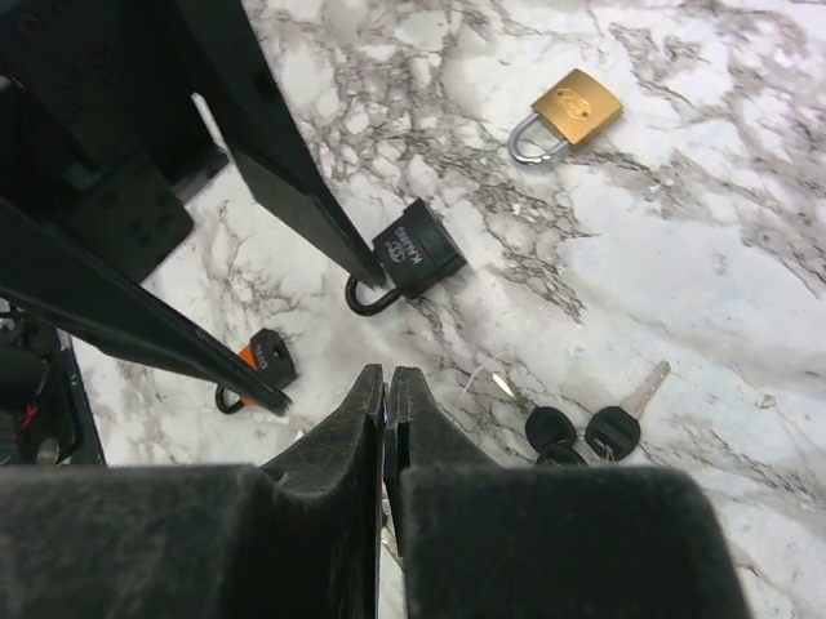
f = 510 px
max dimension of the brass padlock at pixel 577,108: 7.2 centimeters
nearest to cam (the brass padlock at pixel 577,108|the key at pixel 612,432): the key
